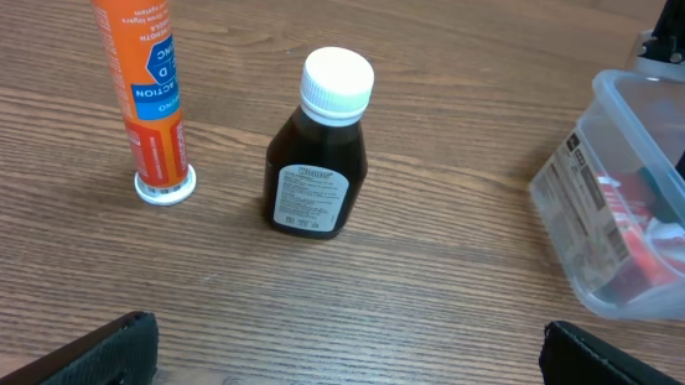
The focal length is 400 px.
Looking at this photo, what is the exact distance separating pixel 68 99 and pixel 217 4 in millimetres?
167

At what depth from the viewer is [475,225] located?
10.89 inches

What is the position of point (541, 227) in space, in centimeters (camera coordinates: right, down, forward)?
(14.5, 2.5, 28.9)

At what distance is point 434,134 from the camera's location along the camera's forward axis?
12.85 inches

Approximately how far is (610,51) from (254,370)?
548mm

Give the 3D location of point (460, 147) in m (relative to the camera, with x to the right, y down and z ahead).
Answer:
(0.095, -0.036, 0.322)

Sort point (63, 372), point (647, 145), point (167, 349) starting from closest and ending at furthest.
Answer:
point (63, 372) → point (167, 349) → point (647, 145)

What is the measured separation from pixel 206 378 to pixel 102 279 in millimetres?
74

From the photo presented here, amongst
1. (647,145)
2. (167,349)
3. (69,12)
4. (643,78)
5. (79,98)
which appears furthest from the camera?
(69,12)

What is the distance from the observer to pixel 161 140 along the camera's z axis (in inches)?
7.78

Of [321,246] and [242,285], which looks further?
[321,246]

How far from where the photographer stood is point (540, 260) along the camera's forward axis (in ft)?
0.885

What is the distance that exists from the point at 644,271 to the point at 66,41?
1.346 feet

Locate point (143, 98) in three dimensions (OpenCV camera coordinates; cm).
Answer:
(-8.7, -4.1, 17.6)

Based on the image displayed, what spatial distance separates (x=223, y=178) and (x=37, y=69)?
157 millimetres

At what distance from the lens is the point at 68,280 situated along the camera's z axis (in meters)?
0.199

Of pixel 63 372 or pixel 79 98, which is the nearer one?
pixel 63 372

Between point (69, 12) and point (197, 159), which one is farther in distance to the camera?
point (69, 12)

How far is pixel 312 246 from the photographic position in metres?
0.240

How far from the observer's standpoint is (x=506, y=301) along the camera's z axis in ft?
0.804

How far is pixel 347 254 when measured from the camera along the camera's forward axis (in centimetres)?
24.2

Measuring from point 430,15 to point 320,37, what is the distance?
5.91 inches

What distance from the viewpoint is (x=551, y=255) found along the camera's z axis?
0.275m
